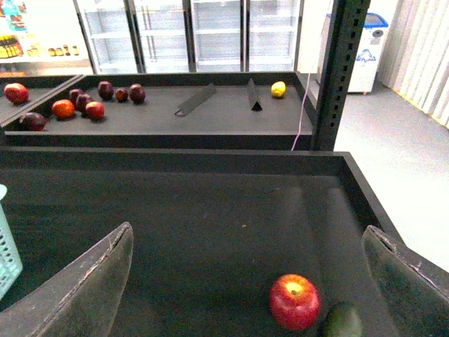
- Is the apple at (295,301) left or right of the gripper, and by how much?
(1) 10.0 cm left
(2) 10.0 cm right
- 2
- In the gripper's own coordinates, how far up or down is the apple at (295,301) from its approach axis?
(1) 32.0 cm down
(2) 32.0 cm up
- 1
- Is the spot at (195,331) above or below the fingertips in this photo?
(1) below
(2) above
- 1
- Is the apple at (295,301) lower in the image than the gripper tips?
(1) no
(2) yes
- 2
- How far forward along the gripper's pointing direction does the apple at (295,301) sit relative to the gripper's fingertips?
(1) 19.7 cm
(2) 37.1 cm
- 1
